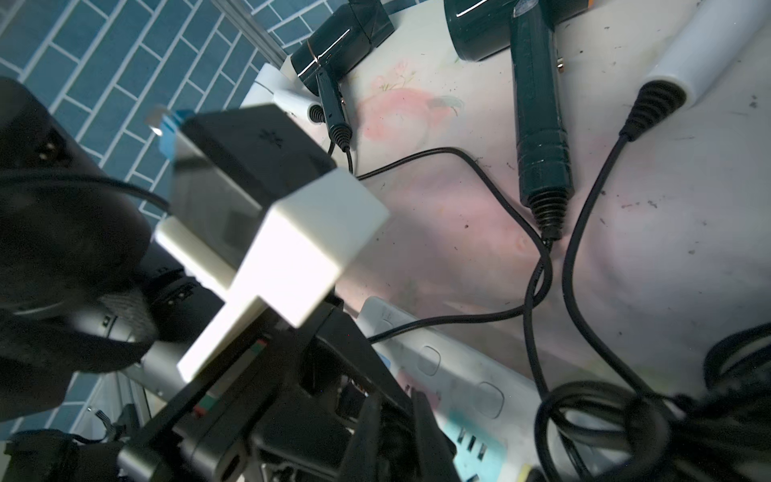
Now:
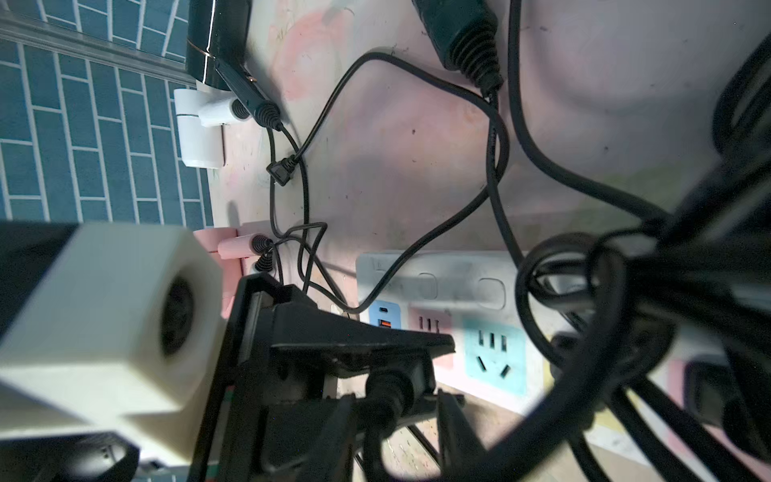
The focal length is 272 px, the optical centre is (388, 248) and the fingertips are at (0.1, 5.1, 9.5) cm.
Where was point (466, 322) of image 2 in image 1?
[452, 413]
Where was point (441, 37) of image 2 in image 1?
[528, 182]
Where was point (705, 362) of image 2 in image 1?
out of view
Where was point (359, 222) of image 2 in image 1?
[378, 266]
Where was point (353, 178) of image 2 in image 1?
[392, 228]
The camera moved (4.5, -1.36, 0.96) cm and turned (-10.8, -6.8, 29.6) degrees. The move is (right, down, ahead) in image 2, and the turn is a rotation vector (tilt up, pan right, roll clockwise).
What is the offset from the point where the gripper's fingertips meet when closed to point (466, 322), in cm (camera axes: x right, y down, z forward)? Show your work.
Match in image 1: (452, 413)
Lens distortion: small
With the camera's turn undone = (452, 413) rotated by (10.8, 6.8, -29.6) degrees = (539, 300)
Parallax in x = 539 - 466 = 73 px
Pixels from centre = 539 - 388 = 151 px
Depth = (focal length * move right - pixels from centre * move ahead) / parallax = (272 * 4.5 - 151 * 0.96) / 73 = (1224 - 144.96) / 73 = 1079.04 / 73 = 14.8 cm
Right of the camera ~ 4.2 cm
Down from the camera ~ 3.7 cm
Offset = (right, down, depth) - fingertips = (4.2, 3.7, 14.8) - (0.1, 5.1, 9.5) = (4.1, -1.4, 5.3) cm
Between the fingers? no
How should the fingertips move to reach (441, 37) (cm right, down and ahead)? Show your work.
Match in image 1: (528, 182)
Lens distortion: small
With the camera's turn undone = (528, 182) rotated by (10.8, 6.8, -29.6) degrees = (511, 38)
Parallax in x = 511 - 441 = 70 px
Pixels from centre = 511 - 388 = 123 px
Depth = (focal length * move right - pixels from centre * move ahead) / parallax = (272 * 4.5 - 123 * 0.96) / 70 = (1224 - 118.08) / 70 = 1105.92 / 70 = 15.8 cm
Right of the camera ~ 3.0 cm
Down from the camera ~ -11.6 cm
Offset = (right, down, depth) - fingertips = (3.0, -11.6, 15.8) - (0.1, 5.1, 9.5) = (2.9, -16.7, 6.3) cm
Between the fingers? no
